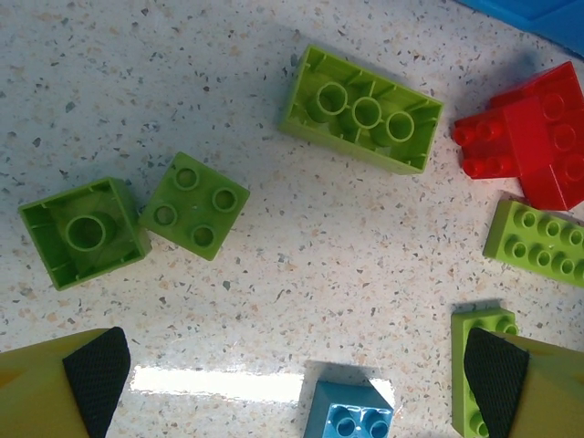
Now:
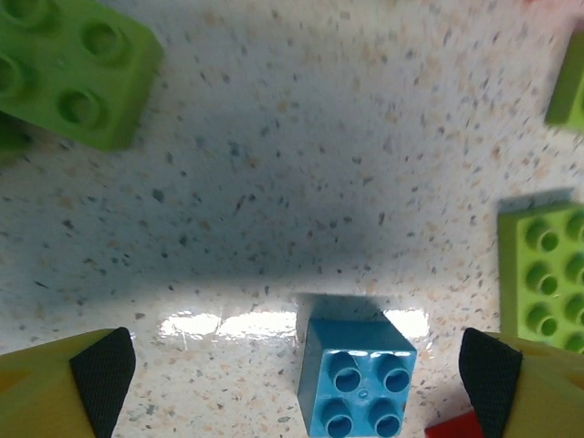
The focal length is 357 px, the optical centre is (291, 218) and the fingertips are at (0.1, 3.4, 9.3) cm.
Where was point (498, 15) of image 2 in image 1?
[454, 185]
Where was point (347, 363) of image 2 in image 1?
[346, 414]
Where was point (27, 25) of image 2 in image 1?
[186, 190]
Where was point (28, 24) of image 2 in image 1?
[187, 189]
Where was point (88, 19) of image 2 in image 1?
[221, 189]
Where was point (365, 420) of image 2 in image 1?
out of view
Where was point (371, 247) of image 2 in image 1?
[365, 331]
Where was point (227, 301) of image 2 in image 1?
[262, 363]
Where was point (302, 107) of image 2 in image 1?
[328, 233]
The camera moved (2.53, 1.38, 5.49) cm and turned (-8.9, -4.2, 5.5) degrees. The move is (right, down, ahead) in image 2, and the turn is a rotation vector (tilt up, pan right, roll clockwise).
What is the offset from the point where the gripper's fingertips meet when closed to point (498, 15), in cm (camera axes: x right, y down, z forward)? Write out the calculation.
In image 1: (454, 185)
Lens distortion: small
Without the rotation = (454, 185) rotated by (8.9, 4.2, -5.5) degrees = (486, 107)
Parallax in y = 107 - 15 = 92 px
Pixels from centre = 107 - 218 = -111 px
Depth = (focal length * move down - pixels from centre * move ahead) / parallax = (357 * 1.38 - (-111) * 5.49) / 92 = (492.66 - (-609.39)) / 92 = 1102.05 / 92 = 12.0 cm
Right of the camera: about 7.1 cm
Down from the camera: about -6.9 cm
Offset = (right, down, depth) - fingertips = (7.1, -6.9, 12.0) - (0.1, 3.4, 9.3) = (7.0, -10.3, 2.7) cm
Would the fingertips close on that exact spot? no
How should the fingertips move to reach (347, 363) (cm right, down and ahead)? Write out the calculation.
In image 1: (346, 414)
Lens distortion: small
Without the rotation = (346, 414) rotated by (8.9, 4.2, -5.5) degrees = (384, 343)
Parallax in x = 384 - 347 = 37 px
Pixels from centre = 384 - 291 = 93 px
Depth = (focal length * move right - pixels from centre * move ahead) / parallax = (357 * 2.53 - 93 * 5.49) / 37 = (903.21 - 510.57) / 37 = 392.64 / 37 = 10.6 cm
Right of the camera = (x - centre x) * depth / focal length = (347 - 291) * 10.6 / 357 = 1.7 cm
Down from the camera = (y - centre y) * depth / focal length = (363 - 218) * 10.6 / 357 = 4.3 cm
Offset = (right, down, depth) - fingertips = (1.7, 4.3, 10.6) - (0.1, 3.4, 9.3) = (1.6, 0.9, 1.3) cm
Would the fingertips close on that exact spot? maybe
